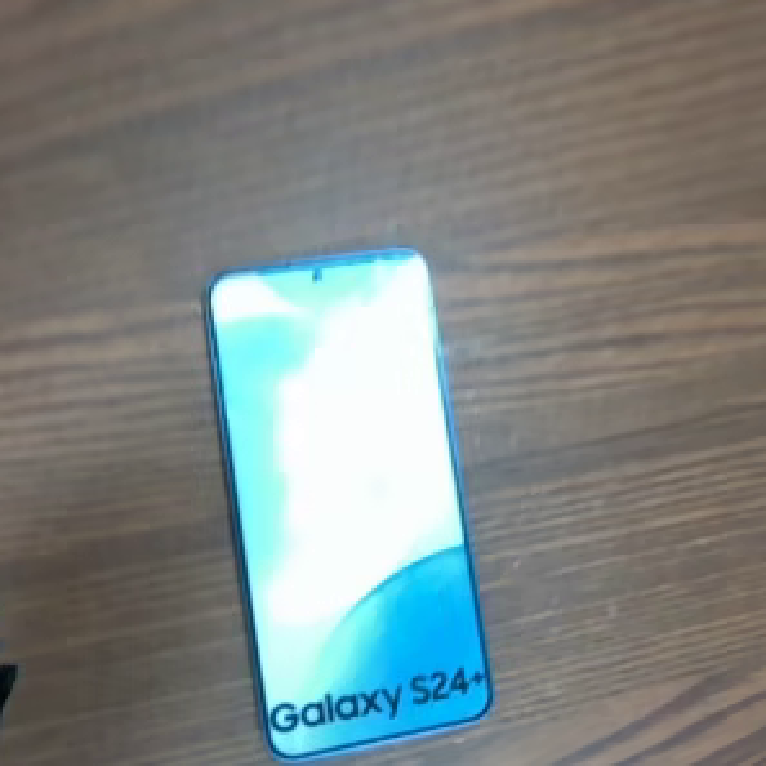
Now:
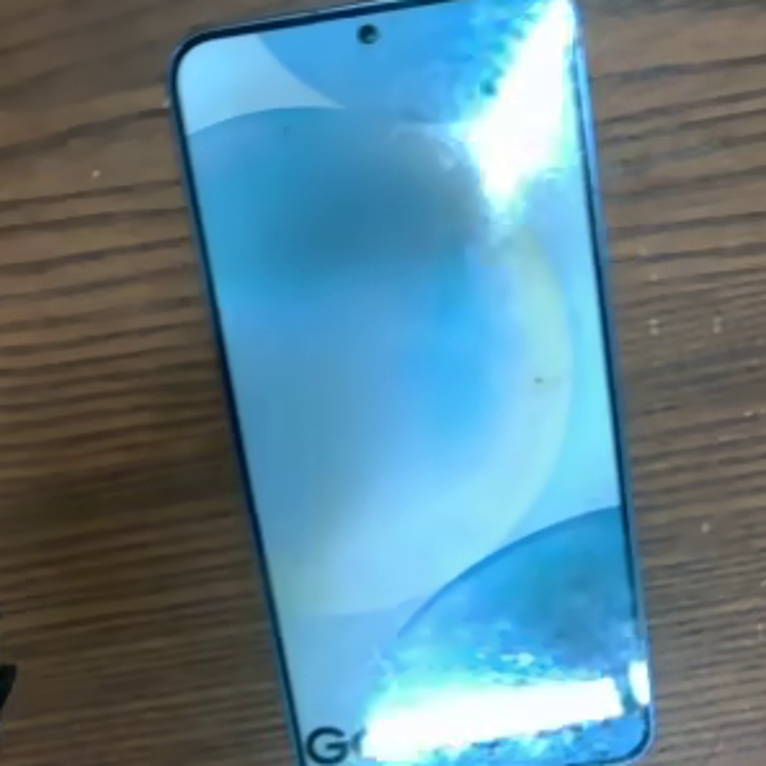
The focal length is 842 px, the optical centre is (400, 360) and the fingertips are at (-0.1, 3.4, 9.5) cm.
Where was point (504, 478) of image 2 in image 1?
[395, 529]
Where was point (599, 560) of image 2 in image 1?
[453, 582]
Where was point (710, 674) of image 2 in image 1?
[527, 664]
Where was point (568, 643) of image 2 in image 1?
[437, 641]
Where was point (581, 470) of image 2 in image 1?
[439, 522]
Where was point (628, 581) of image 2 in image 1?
[472, 597]
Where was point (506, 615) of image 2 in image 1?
[398, 621]
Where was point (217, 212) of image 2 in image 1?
[232, 372]
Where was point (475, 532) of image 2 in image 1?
[377, 563]
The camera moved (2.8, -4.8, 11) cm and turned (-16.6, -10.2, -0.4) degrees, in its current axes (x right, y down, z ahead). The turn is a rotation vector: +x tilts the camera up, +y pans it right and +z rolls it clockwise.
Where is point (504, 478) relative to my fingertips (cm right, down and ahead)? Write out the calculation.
In image 1: (395, 529)
Lens distortion: small
With the camera's turn undone = (395, 529) rotated by (16.6, 10.2, 0.4) degrees = (546, 283)
Disparity in y = 283 - 478 = -195 px
Pixels from centre = 283 - 360 = -77 px
Depth = (focal length · move down - pixels from centre · move ahead) / disparity = (842 · (-4.8) - (-77) · 11) / (-195) = (-4041.6 - (-847)) / (-195) = -3194.6 / (-195) = 16.4 cm
Right of the camera = (x - centre x) · depth / focal length = (504 - 400) · 16.4 / 842 = 2.0 cm
Down from the camera = (y - centre y) · depth / focal length = (478 - 360) · 16.4 / 842 = 2.3 cm
Offset = (right, down, depth) - fingertips = (2.0, 2.3, 16.4) - (-0.1, 3.4, 9.5) = (2.1, -1.1, 6.9) cm
Would closing now pinch that exact spot? no
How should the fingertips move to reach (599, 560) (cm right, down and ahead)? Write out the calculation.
In image 1: (453, 582)
Lens distortion: small
With the camera's turn undone = (453, 582) rotated by (16.6, 10.2, 0.4) degrees = (603, 336)
Disparity in y = 336 - 560 = -224 px
Pixels from centre = 336 - 360 = -24 px
Depth = (focal length · move down - pixels from centre · move ahead) / disparity = (842 · (-4.8) - (-24) · 11) / (-224) = (-4041.6 - (-264)) / (-224) = -3777.6 / (-224) = 16.9 cm
Right of the camera = (x - centre x) · depth / focal length = (599 - 400) · 16.9 / 842 = 4.0 cm
Down from the camera = (y - centre y) · depth / focal length = (560 - 360) · 16.9 / 842 = 4.0 cm
Offset = (right, down, depth) - fingertips = (4.0, 4.0, 16.9) - (-0.1, 3.4, 9.5) = (4.1, 0.6, 7.4) cm
Would closing now pinch that exact spot? no
